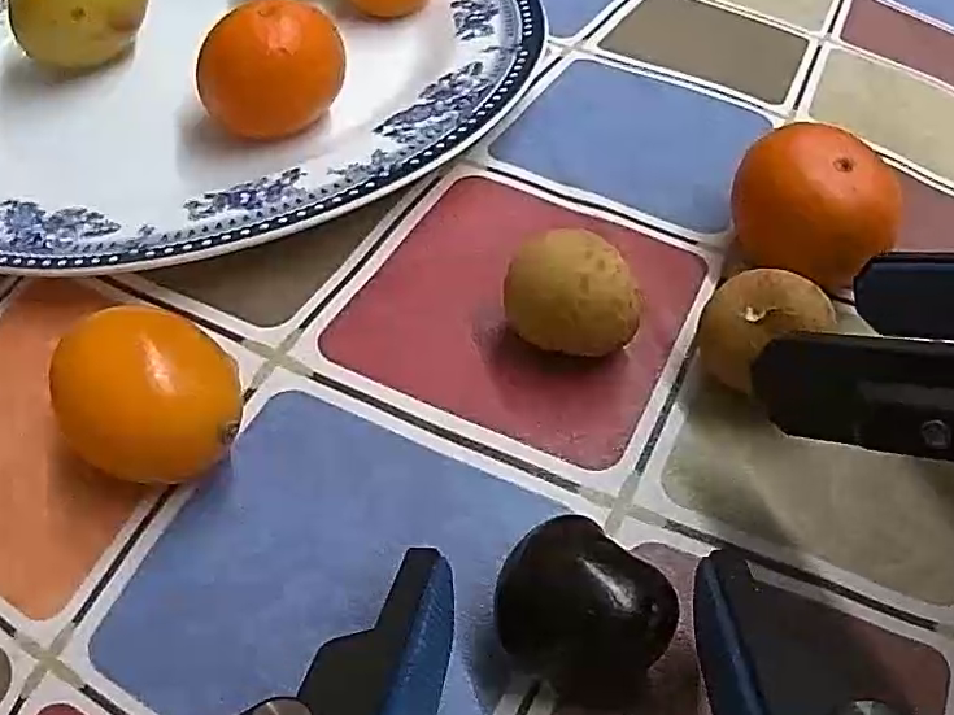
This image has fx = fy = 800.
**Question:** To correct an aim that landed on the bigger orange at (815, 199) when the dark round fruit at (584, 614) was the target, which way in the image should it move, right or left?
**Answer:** Left

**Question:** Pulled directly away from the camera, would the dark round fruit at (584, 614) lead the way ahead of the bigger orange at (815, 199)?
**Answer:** No

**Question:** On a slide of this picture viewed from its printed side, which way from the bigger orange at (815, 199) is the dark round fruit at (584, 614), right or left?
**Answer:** Left

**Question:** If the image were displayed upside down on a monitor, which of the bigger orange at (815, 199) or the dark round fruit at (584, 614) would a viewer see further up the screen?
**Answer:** The dark round fruit

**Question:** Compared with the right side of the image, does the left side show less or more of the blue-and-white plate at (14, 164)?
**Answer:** More

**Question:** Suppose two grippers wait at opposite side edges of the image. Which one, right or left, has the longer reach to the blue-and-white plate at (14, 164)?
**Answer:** Right

